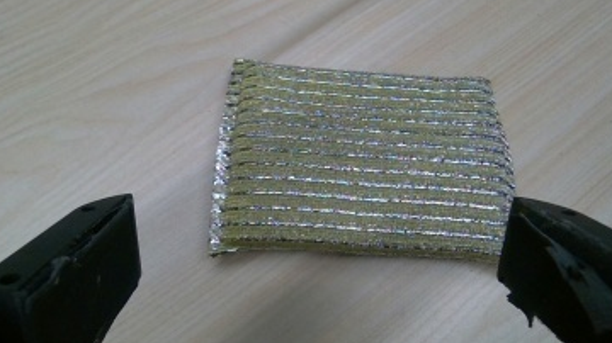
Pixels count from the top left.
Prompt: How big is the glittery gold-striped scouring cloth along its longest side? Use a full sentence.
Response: At full length, the glittery gold-striped scouring cloth measures close to 12.6cm.

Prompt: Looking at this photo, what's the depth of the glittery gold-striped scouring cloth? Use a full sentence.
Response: From the viewpoint of this photo, the glittery gold-striped scouring cloth is 15.4cm away.

